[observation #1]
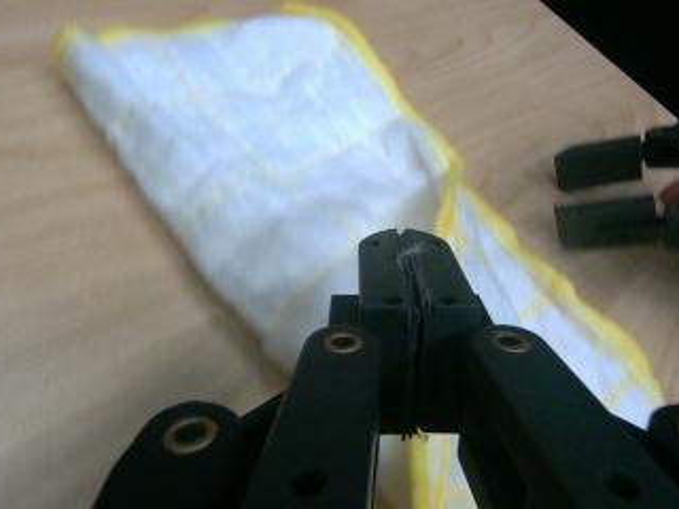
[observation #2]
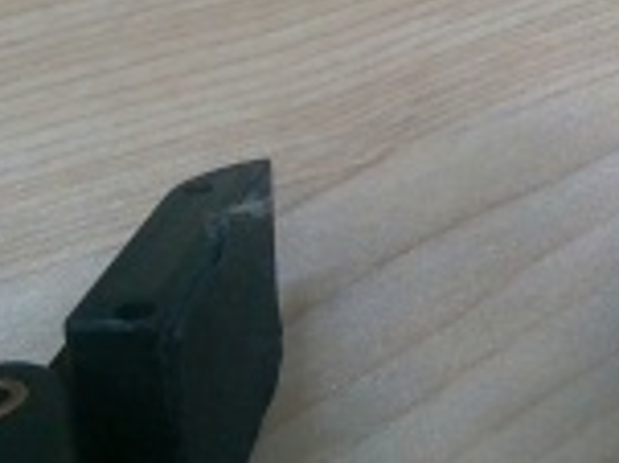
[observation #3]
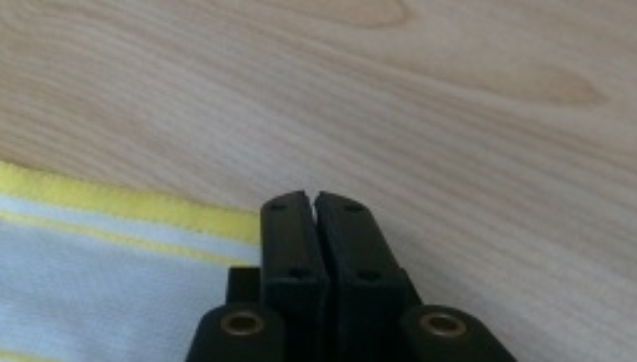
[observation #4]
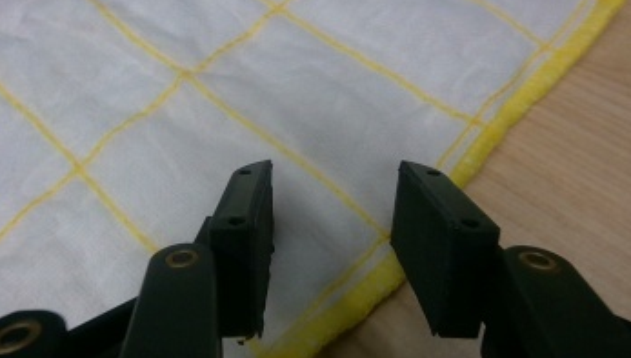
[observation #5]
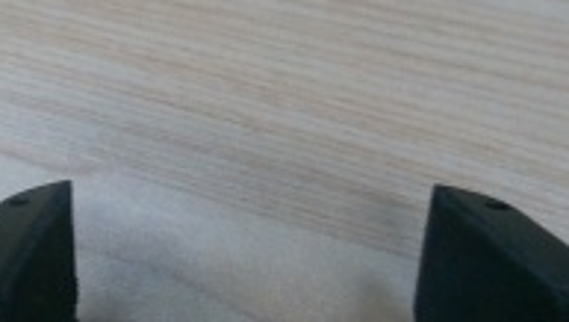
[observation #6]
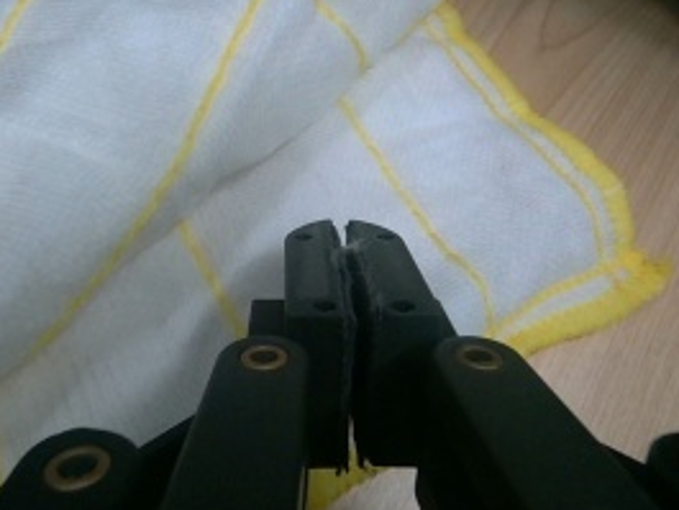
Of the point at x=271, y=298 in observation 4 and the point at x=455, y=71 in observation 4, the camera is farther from the point at x=455, y=71 in observation 4.
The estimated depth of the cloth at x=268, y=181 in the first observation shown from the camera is 17 cm.
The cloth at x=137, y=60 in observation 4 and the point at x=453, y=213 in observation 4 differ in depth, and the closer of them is the point at x=453, y=213 in observation 4.
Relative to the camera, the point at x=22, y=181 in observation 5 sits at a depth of 12 cm.
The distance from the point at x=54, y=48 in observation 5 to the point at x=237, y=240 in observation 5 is 6 cm.
